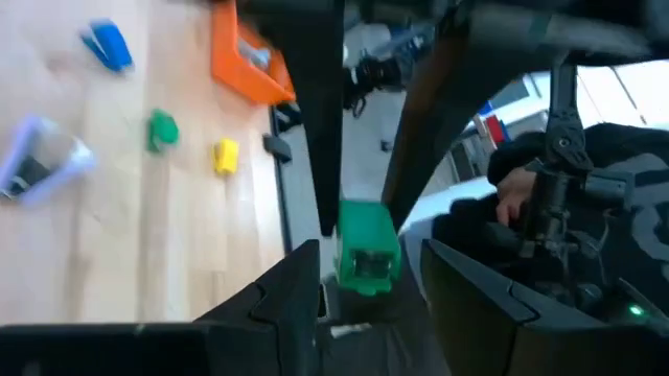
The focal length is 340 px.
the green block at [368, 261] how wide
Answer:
0.018 meters
